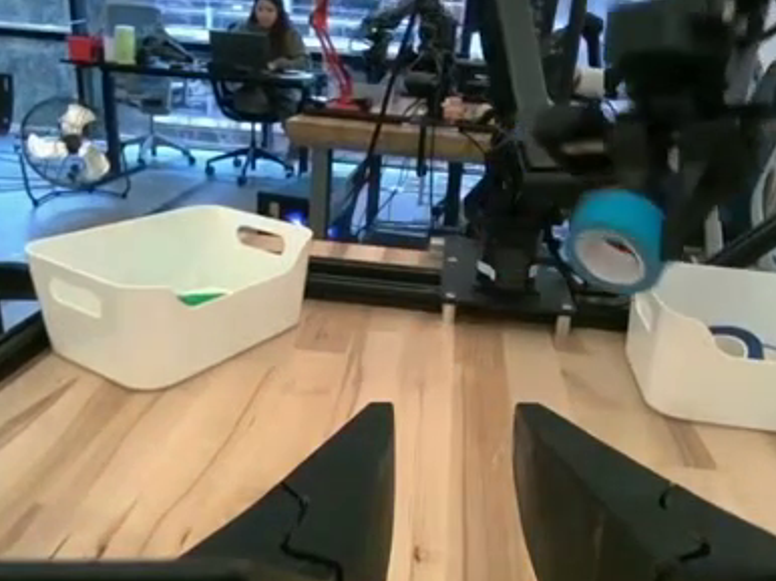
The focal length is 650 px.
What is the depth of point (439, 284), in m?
0.66
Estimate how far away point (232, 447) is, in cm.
40.4
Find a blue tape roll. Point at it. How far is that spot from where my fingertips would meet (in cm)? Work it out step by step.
Where the fingertips would meet: at (458, 429), depth ≈ 11.0 cm
Blue tape roll: at (616, 226), depth ≈ 37.2 cm
Forward = object depth - fingertip depth = 37.2 - 11.0 = 26.2 cm
Right of the fingertips ≈ 11.4 cm
Down from the fingertips ≈ -7.0 cm
Total distance = √(forward² + right² + down²) = √(26.2² + 11.4² + (-7.0)²) = 29.4 cm
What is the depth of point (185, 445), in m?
0.40
